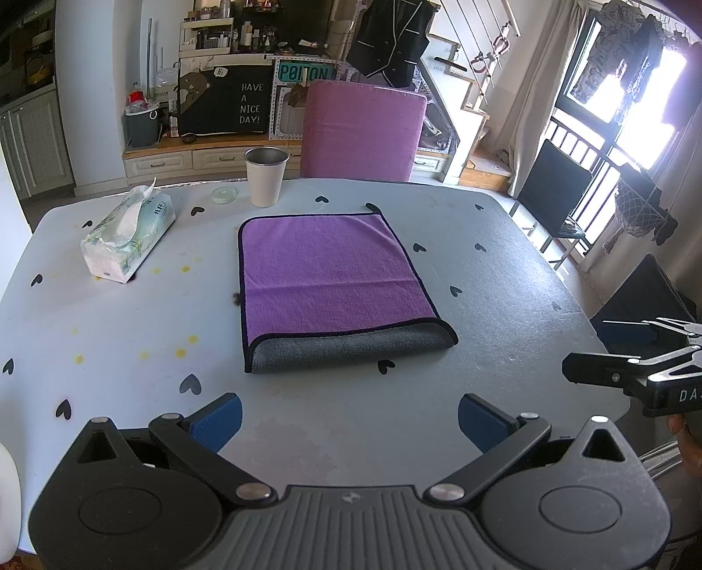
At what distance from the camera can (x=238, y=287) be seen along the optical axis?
18.63 inches

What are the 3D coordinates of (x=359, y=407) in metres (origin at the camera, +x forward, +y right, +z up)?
(0.396, 0.011, -0.108)

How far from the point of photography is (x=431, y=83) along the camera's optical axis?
174.9cm

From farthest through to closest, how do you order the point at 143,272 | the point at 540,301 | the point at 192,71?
the point at 192,71 > the point at 540,301 > the point at 143,272

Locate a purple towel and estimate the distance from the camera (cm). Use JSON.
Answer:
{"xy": [329, 272], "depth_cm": 52.3}

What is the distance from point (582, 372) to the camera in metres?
0.161

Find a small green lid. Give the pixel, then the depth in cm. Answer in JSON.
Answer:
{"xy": [224, 194], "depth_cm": 59.1}

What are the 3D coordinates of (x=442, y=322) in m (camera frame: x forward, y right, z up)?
(0.477, 0.138, -0.004)

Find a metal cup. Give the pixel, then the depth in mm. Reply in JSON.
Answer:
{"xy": [266, 176], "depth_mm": 542}

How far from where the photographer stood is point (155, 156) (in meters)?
1.682

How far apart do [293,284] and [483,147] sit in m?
3.205

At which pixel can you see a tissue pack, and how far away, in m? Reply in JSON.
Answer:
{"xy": [127, 237], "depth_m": 0.413}

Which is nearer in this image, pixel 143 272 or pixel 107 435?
pixel 107 435

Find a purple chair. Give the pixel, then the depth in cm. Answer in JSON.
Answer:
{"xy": [362, 132], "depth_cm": 175.8}

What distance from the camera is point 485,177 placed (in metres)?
2.553

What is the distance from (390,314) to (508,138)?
3116 millimetres

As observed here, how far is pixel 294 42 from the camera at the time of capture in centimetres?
159.9

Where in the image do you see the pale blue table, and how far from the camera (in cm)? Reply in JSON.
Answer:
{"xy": [505, 272], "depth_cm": 63.4}

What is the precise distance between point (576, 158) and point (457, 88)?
1265 millimetres

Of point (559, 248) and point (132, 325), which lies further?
point (559, 248)

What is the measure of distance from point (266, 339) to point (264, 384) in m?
0.059

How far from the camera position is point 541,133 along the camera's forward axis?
2222 millimetres

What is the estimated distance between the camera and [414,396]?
42.0 cm
